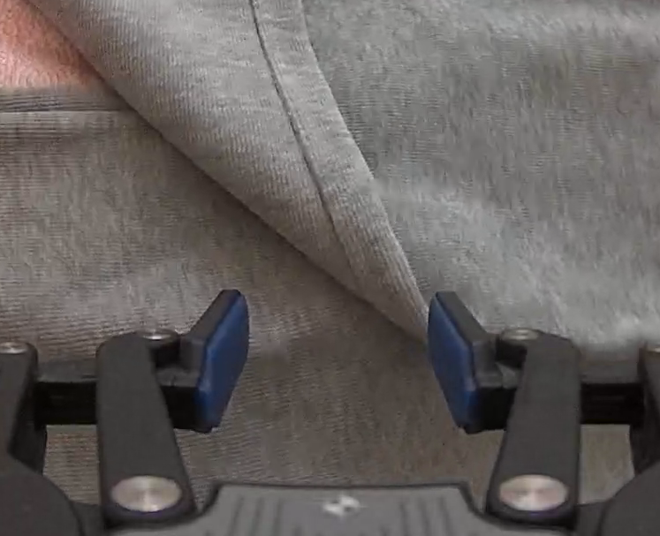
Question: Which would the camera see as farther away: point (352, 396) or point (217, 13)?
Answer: Point (217, 13)

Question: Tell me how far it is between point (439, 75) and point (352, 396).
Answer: 4.7 inches

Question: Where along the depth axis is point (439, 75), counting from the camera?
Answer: 9.1 inches

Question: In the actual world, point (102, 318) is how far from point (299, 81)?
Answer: 4.0 inches

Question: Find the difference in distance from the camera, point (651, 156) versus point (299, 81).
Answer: 1.3 inches

